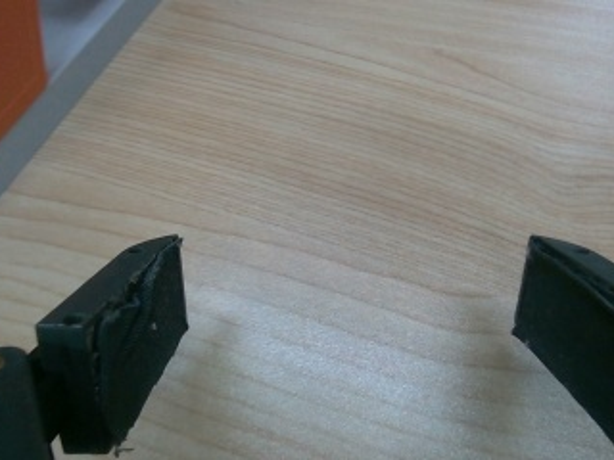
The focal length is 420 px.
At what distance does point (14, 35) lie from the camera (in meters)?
0.128

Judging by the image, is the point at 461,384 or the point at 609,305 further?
the point at 461,384

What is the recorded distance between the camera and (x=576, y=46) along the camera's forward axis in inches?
6.27

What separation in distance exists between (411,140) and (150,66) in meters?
0.106

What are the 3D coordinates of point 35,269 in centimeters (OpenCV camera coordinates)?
(-8.0, 1.2, 12.4)

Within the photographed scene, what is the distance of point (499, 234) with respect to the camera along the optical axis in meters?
0.122

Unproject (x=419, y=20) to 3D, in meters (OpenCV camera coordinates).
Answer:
(0.047, -0.087, 0.171)

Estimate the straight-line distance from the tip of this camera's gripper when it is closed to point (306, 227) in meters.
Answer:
0.020

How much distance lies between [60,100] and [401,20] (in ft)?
0.445

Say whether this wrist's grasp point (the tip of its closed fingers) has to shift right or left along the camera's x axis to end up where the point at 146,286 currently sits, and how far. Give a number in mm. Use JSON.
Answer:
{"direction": "left", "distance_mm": 40}

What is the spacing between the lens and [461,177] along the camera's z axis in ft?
0.435

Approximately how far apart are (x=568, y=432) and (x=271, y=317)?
0.077m

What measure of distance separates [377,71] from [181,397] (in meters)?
0.129

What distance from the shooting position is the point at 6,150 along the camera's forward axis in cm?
13.5

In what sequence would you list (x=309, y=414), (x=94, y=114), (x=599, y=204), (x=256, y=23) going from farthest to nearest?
(x=256, y=23)
(x=94, y=114)
(x=599, y=204)
(x=309, y=414)

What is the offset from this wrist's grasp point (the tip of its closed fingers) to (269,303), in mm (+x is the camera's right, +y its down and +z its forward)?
(-21, 14, 3)

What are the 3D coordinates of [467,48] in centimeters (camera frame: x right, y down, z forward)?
(6.3, -7.1, 16.1)

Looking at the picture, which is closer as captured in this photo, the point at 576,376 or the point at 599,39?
the point at 576,376

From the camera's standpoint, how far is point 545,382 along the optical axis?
0.102 metres

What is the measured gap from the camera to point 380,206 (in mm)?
129

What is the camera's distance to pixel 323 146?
0.141 metres

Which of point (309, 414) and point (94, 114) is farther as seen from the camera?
point (94, 114)

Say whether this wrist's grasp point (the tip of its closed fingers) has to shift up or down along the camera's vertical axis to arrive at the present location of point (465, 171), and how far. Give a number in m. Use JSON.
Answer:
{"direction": "up", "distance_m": 0.025}

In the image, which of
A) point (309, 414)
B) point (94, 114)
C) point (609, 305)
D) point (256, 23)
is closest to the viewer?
point (609, 305)

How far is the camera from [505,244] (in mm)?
120

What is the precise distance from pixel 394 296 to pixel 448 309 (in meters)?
0.015

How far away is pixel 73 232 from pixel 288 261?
0.221 ft
